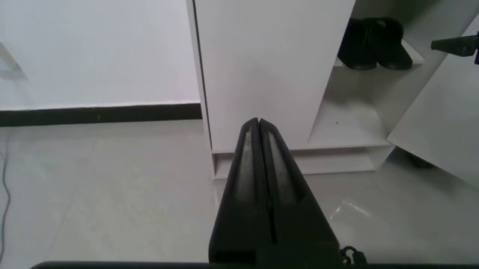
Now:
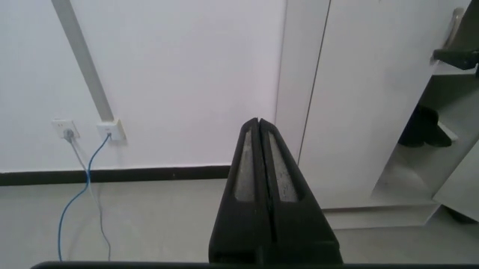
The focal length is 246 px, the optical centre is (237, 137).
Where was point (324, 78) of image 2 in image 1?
out of view
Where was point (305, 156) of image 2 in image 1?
[207, 77]
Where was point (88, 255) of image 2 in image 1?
out of view
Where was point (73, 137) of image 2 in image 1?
out of view
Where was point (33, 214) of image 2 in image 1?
out of view
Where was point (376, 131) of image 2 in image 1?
[302, 37]
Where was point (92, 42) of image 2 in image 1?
out of view
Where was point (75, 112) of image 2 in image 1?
out of view
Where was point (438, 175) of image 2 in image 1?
[399, 111]
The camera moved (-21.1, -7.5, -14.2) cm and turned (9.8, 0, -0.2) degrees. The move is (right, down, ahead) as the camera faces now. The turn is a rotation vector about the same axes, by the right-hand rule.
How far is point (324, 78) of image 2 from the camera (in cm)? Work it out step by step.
Match in image 1: out of view, so can't triangulate
Depth by eye ≈ 45.1 cm
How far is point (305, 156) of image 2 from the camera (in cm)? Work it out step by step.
Match in image 1: (207, 77)
Lens distortion: small
With the camera's turn undone = (207, 77) rotated by (-9.8, 0, 0.2) degrees = (208, 120)
Parallax in x = 208 − 305 = -97 px
Pixels from centre = 208 − 237 = -29 px
Depth = (focal length × move right − pixels from centre × move ahead) / parallax = (246 × (-21.1) − (-29) × (-14.2)) / (-97) = (-5190.6 − 411.8) / (-97) = -5602.4 / (-97) = 57.8 cm
